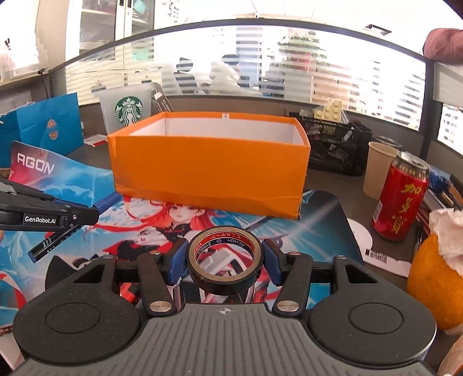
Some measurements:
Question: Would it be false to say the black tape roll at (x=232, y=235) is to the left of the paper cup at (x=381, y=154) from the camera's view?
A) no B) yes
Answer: A

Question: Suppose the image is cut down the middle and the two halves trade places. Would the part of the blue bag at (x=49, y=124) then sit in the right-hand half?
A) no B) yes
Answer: B

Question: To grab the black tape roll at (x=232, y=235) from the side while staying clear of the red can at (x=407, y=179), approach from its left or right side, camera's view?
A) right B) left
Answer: B

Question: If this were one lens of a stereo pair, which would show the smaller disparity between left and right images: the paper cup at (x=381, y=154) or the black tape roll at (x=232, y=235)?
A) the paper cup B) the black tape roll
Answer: A

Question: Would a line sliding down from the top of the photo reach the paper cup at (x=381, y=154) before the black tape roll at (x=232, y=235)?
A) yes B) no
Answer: A

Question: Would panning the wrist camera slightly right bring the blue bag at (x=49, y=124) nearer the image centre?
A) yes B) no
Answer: B

